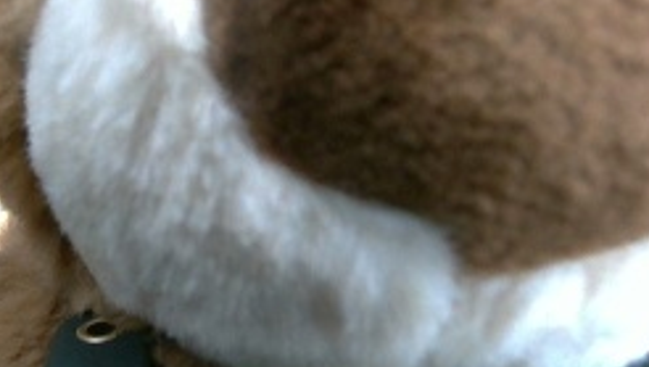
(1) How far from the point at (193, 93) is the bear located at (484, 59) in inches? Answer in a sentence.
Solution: The Euclidean distance from the bear located at (484, 59) to the point at (193, 93) measures 1.0 inches.
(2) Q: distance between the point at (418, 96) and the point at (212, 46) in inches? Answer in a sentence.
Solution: Taking depth into account, the point at (418, 96) and the point at (212, 46) are 0.7 inches apart.
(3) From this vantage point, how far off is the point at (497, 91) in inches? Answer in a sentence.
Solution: The distance between the lens and the point at (497, 91) is 2.0 inches.
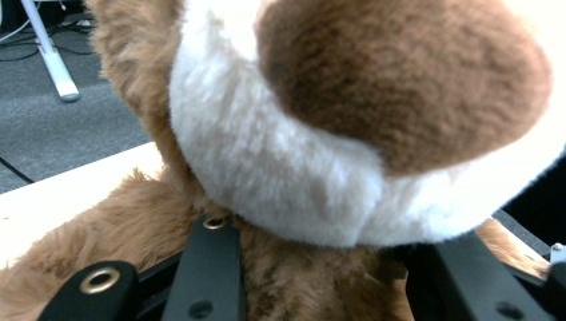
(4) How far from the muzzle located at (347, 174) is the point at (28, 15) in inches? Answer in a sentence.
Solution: The Euclidean distance from the point at (28, 15) to the muzzle located at (347, 174) measures 66.9 inches.
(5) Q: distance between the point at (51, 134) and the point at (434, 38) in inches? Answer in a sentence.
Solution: Taking depth into account, the point at (51, 134) and the point at (434, 38) are 54.6 inches apart.
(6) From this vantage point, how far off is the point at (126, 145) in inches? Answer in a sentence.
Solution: The distance between the lens and the point at (126, 145) is 44.4 inches.
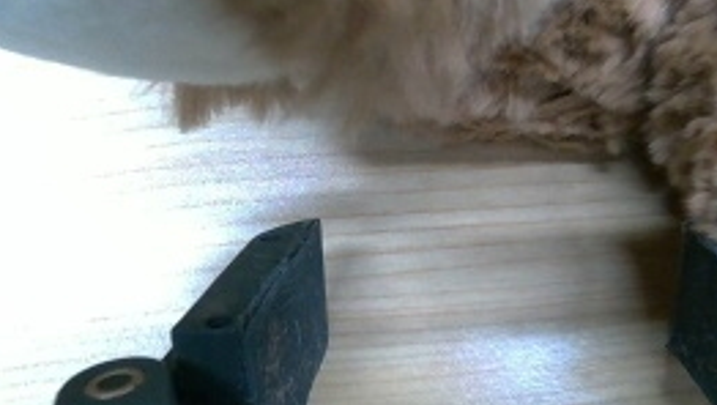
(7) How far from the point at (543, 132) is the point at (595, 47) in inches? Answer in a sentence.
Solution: The Euclidean distance from the point at (595, 47) to the point at (543, 132) measures 1.0 inches.
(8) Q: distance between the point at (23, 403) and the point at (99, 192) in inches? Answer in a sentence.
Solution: Taking depth into account, the point at (23, 403) and the point at (99, 192) are 1.7 inches apart.
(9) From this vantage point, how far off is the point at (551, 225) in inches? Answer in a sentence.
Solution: The distance between the lens and the point at (551, 225) is 4.7 inches.
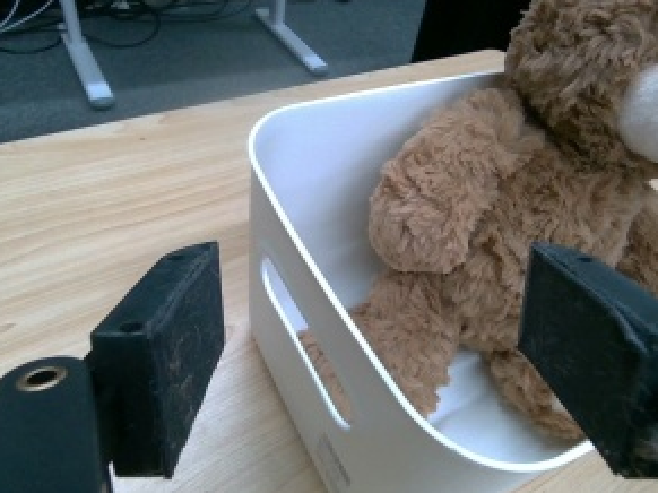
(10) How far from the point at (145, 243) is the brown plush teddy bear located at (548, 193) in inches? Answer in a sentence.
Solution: The Euclidean distance from the brown plush teddy bear located at (548, 193) to the point at (145, 243) measures 10.3 inches.
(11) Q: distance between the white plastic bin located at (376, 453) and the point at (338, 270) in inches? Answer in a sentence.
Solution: Taking depth into account, the white plastic bin located at (376, 453) and the point at (338, 270) are 6.9 inches apart.
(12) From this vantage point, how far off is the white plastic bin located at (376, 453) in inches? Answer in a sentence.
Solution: The distance between the lens and the white plastic bin located at (376, 453) is 6.8 inches.
